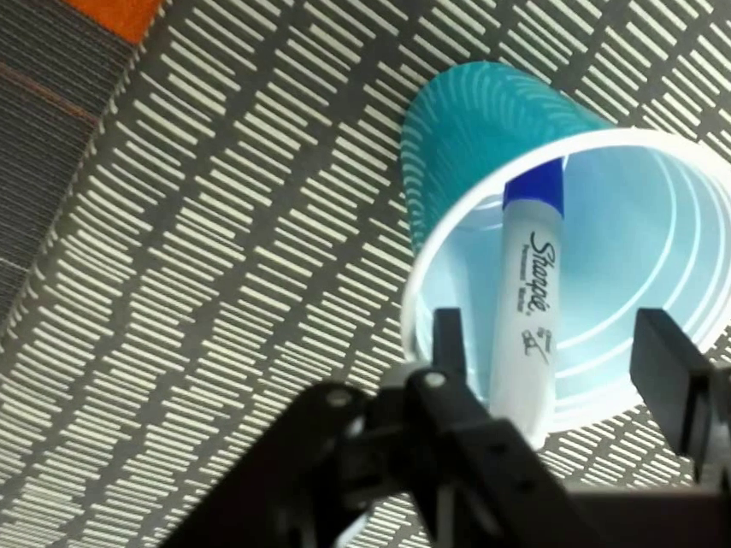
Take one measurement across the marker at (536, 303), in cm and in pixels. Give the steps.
True size ≈ 1.8 cm
Opposite edges: (499, 301), (558, 305)
Apparent size = √((558 − 499)² + (305 − 301)²) = 59 px
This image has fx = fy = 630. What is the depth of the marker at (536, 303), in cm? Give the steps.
Depth = focal length × true size ÷ apparent size = 630 × 1.8 ÷ 59 = 19.2 cm
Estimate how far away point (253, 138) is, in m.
0.244
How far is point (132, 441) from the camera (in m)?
0.316
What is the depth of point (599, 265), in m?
0.211
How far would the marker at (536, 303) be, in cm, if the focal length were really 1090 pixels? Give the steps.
Depth = focal length × true size ÷ apparent size = 1090 × 1.8 ÷ 59 = 33.3 cm
